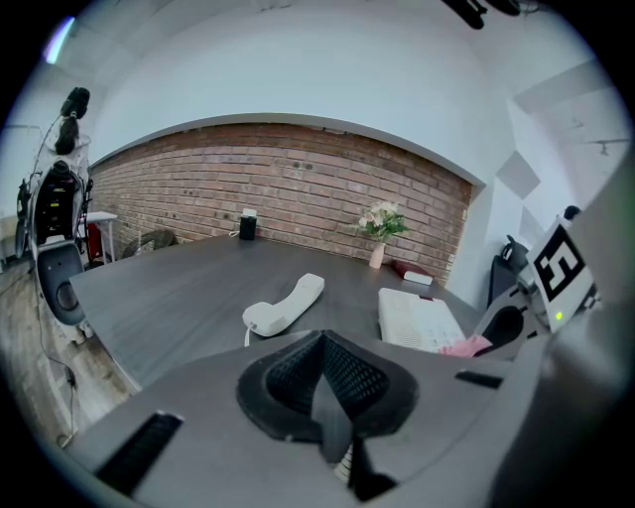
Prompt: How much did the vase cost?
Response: Can't tell from a photo.

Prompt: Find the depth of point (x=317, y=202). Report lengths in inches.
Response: 31.2in

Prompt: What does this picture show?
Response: A wide-angle view from a gripper over a dark table holding a white telephone handset, books and a vase of flowers, with a brick wall behind.

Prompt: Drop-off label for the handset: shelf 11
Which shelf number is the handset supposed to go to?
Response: It should go to shelf 11.

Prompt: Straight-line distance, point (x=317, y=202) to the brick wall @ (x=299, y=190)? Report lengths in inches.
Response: 4.8in

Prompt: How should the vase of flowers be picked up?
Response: Gently around the vase, keeping it upright.

